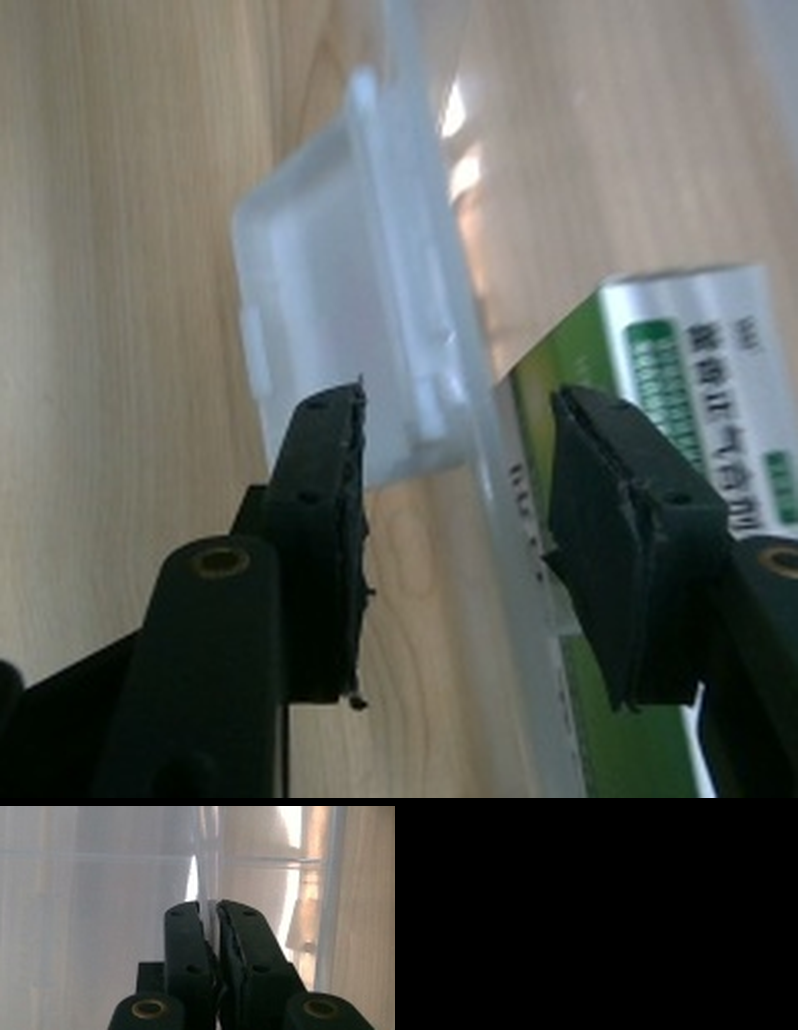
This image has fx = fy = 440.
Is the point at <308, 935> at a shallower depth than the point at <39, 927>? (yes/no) no
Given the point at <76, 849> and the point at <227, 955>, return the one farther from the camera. the point at <76, 849>
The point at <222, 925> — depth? 11.0 cm
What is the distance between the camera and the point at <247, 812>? 28.0 cm
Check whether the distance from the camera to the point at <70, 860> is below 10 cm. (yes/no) no
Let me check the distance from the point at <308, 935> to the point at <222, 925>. 17.0 cm
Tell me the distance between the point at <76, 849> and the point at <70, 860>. 0.6 cm
